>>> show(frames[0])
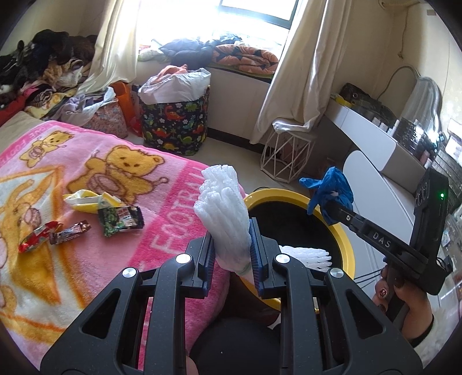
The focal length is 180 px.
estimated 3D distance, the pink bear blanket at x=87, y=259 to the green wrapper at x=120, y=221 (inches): 4
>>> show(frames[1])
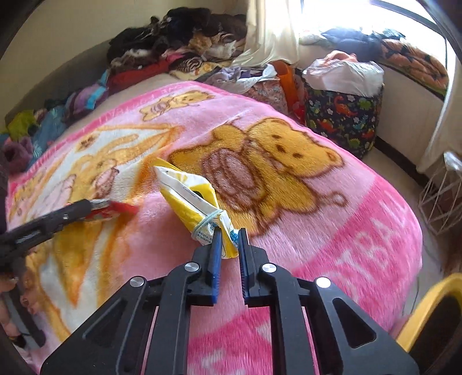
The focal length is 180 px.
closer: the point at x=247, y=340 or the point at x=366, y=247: point at x=247, y=340
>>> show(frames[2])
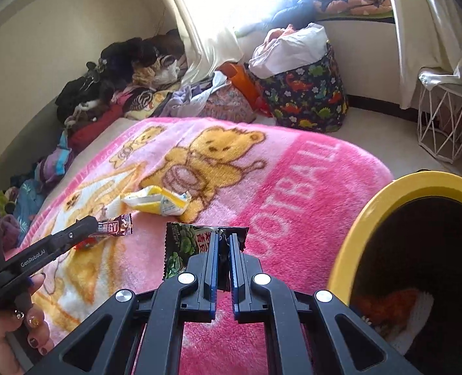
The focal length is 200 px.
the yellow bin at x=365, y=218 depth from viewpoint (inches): 6
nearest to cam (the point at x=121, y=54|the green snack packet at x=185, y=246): green snack packet at x=185, y=246
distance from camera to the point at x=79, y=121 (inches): 46
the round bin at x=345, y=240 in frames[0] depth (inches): 13
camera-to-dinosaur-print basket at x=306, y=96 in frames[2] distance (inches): 37
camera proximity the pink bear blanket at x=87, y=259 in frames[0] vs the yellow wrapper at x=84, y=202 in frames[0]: pink bear blanket
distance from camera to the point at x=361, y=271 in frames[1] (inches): 5
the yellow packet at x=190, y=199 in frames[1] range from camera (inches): 6
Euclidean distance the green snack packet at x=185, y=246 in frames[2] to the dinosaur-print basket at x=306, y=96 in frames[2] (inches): 42
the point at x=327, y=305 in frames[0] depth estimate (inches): 2
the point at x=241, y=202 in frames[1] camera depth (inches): 7
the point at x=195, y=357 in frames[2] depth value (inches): 5
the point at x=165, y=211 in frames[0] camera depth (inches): 12
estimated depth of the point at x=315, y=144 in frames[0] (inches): 54
